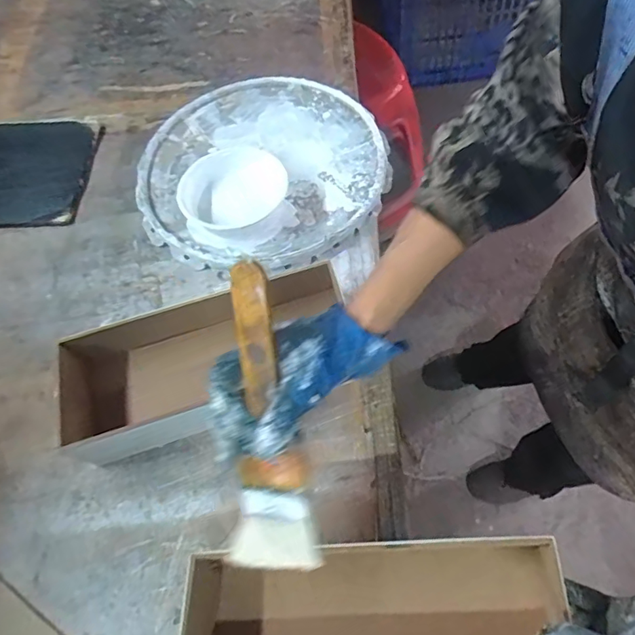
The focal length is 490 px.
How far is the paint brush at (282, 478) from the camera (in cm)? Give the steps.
Opposite edges: (257, 263), (257, 569)
Real size parallel to the image plane ≈ 20.3 cm
Apparent size = 569 - 263 = 306 px
Distance = focal length * real size / apparent size = 490 * 20.3 / 306 = 32.5 cm
